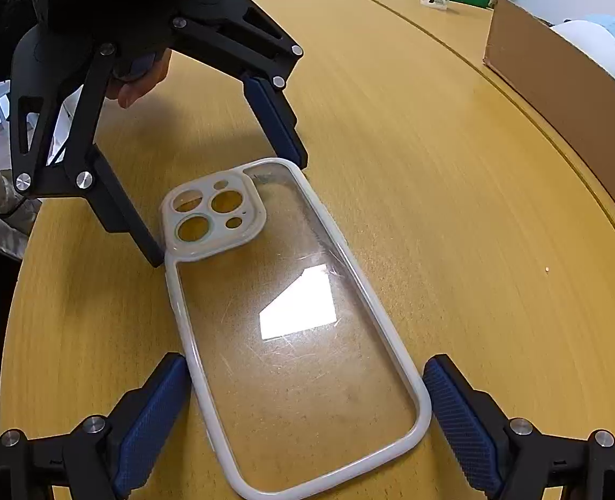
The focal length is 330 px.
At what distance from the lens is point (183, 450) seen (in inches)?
3.59

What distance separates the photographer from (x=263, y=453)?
93mm

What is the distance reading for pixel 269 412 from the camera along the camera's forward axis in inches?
3.98

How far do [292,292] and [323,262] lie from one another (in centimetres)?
1.9

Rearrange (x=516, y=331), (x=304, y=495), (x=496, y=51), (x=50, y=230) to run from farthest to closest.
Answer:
(x=496, y=51), (x=50, y=230), (x=516, y=331), (x=304, y=495)

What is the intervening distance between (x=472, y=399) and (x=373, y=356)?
43mm

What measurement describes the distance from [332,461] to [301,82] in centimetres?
24.3

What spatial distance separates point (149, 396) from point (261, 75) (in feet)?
0.51

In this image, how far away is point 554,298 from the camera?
124 millimetres

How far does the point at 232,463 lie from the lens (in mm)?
88

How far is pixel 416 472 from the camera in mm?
87

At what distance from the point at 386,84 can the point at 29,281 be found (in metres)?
0.28

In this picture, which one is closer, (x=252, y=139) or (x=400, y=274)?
(x=400, y=274)

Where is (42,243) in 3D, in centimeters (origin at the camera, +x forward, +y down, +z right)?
(14.5, -0.6, -15.5)

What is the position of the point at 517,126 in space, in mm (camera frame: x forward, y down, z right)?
(209, -100, 167)

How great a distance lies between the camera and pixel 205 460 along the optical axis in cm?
9.0

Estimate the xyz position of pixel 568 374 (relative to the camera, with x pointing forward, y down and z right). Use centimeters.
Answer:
(10.2, 5.3, 11.5)

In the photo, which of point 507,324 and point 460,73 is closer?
point 507,324

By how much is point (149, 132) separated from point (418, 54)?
0.27 m

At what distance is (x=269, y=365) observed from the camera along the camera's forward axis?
111mm

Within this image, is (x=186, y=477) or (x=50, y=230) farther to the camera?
(x=50, y=230)

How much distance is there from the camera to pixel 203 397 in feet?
0.33

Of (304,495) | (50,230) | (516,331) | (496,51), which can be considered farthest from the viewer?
(496,51)
